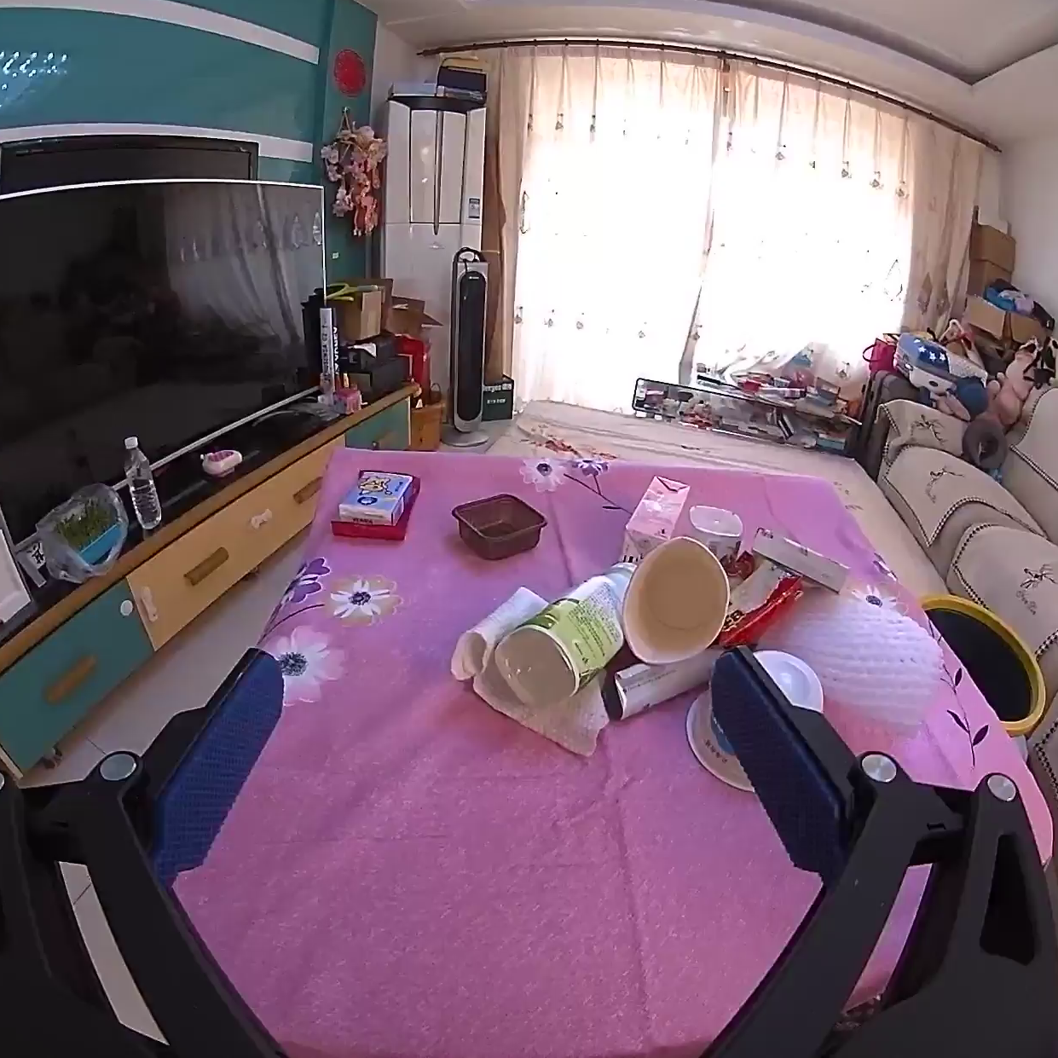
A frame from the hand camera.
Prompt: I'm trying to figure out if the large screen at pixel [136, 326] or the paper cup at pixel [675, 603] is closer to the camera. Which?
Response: paper cup

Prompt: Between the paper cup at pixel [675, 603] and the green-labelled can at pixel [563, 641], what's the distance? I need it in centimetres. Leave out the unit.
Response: 8.4

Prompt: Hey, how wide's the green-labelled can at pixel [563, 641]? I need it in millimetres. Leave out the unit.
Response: 48

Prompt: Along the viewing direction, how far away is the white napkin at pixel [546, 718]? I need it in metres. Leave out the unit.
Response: 0.299

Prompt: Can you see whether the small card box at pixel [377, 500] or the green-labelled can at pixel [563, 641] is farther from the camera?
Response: small card box

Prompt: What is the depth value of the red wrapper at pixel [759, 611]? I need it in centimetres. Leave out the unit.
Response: 30.2

